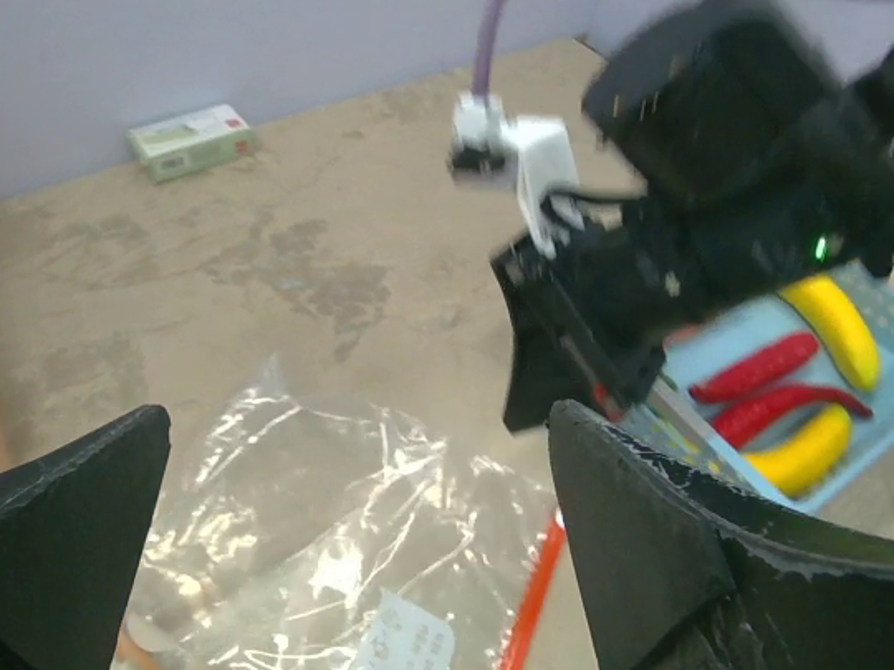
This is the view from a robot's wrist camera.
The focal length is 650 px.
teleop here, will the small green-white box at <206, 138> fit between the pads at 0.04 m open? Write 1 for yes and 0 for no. 0
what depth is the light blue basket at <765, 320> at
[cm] 57.7 cm
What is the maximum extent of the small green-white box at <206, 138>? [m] 0.115 m
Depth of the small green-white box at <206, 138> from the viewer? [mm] 654 mm
